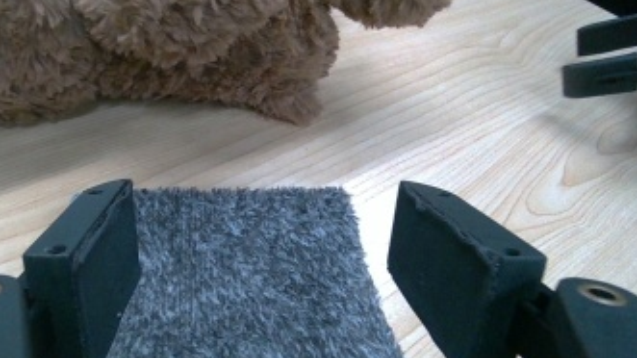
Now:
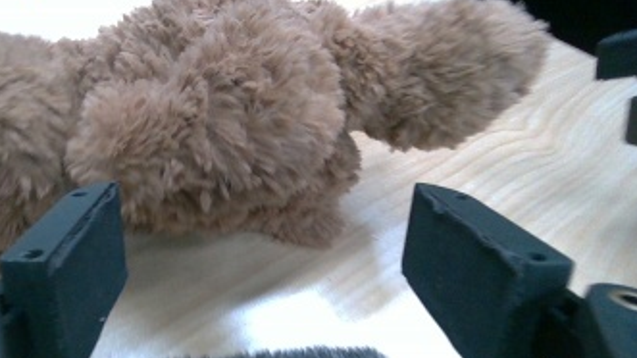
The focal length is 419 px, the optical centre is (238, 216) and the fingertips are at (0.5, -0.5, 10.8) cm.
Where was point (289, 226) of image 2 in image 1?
[272, 99]
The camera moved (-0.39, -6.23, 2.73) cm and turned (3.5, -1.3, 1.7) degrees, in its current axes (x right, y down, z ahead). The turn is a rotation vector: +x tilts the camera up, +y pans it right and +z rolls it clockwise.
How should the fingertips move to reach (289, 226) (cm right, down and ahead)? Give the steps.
Same point in image 1: (272, 99)
Lens distortion: small
Corrected for the turn = (272, 99) rotated by (-3.5, 1.3, -1.7) degrees = (278, 125)
Parallax in y = 125 − 226 = -101 px
Pixels from centre = 125 − 216 = -91 px
Depth = (focal length × move down − pixels from centre × move ahead) ÷ parallax = (419 × (-6.23) − (-91) × 2.73) ÷ (-101) = (-2610.37 − (-248.43)) ÷ (-101) = -2361.94 ÷ (-101) = 23.4 cm
Right of the camera = (x − centre x) × depth ÷ focal length = (289 − 238) × 23.4 ÷ 419 = 2.8 cm
Down from the camera = (y − centre y) × depth ÷ focal length = (226 − 216) × 23.4 ÷ 419 = 0.6 cm
From the fingertips = (right, down, depth) − fingertips = (2.8, 0.6, 23.4) − (0.5, -0.5, 10.8) = (2.3, 1.1, 12.6) cm
Between the fingers? no
